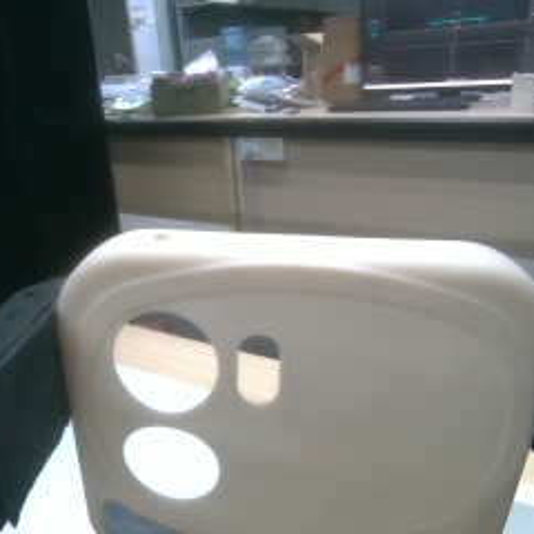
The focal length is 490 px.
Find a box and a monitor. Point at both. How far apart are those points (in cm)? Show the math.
Box: pixel (330, 47), depth ≈ 174.0 cm
Monitor: pixel (443, 45), depth ≈ 164.4 cm
Difference in the image plane ≈ 37.2 cm
Depth difference = 174.0 − 164.4 = 9.6 cm
Distance = √(difference in the image plane² + depth difference²) = √(37.2² + 9.6²) = 38.4 cm
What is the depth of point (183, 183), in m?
1.90
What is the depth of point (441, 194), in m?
1.51
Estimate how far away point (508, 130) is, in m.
1.19
